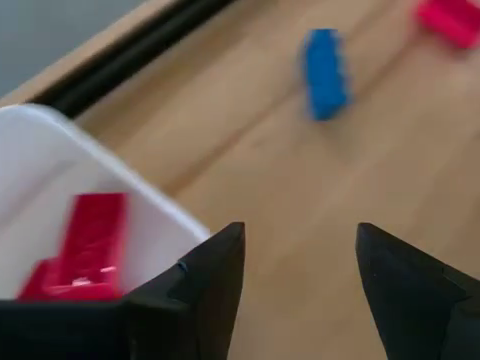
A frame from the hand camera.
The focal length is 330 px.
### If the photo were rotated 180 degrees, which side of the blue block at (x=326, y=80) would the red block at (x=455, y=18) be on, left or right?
left

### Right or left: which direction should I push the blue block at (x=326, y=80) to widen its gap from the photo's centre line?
right

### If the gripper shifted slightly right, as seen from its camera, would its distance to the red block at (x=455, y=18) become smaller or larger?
smaller

